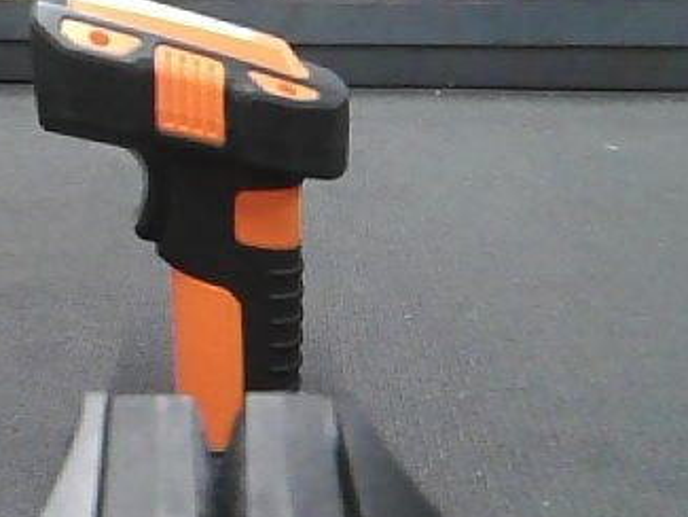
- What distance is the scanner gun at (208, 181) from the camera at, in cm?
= 32.7
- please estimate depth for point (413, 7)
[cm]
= 94.0
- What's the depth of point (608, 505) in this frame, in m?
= 0.405
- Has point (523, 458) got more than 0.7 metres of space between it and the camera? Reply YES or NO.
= NO
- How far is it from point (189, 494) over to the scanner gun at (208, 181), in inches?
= 9.3
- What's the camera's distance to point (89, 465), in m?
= 0.104
